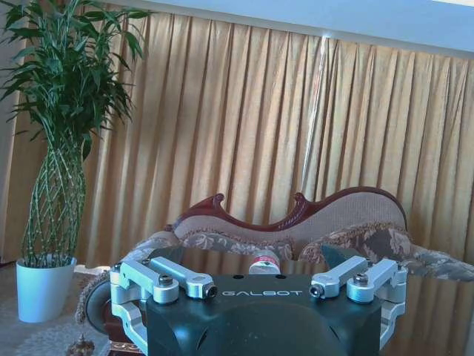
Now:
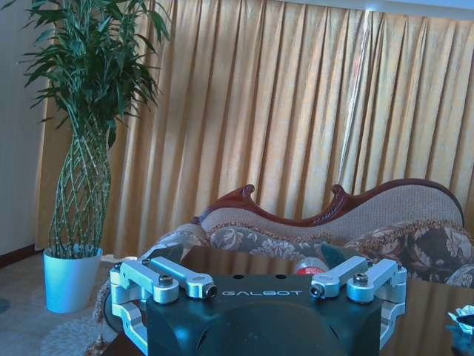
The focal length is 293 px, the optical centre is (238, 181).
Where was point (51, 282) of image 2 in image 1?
[24, 293]
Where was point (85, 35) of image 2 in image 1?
[62, 53]
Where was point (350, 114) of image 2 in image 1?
[311, 128]
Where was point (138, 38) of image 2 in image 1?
[113, 57]
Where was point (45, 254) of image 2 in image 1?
[18, 265]
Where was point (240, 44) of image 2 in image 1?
[210, 63]
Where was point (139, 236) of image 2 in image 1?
[112, 245]
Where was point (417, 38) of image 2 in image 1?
[366, 63]
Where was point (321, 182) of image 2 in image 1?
[286, 190]
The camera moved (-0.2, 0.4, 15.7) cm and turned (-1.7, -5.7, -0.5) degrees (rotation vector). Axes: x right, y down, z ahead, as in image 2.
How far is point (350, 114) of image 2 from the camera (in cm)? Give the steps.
Match in image 1: (311, 128)
Lens distortion: small
Corrected for the turn = (311, 128) rotated by (1.7, 5.7, 0.5) degrees = (344, 118)
Parallax in x = 344 - 350 = -6 px, too small to triangulate
Depth by eye ≈ 232.6 cm
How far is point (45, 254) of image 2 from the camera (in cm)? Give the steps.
Match in image 1: (18, 265)
Lens distortion: small
Corrected for the turn = (18, 265) rotated by (1.7, 5.7, 0.5) degrees = (61, 249)
Parallax in x = 61 - 45 = 16 px
Pixels from centre = 61 - 238 = -177 px
Depth = (focal length × move right - pixels from centre × move ahead) / parallax = (293 × (-0.2) - (-177) × 15.7) / 16 = (-58.6 - (-2778.9)) / 16 = 2720.3 / 16 = 170.0 cm
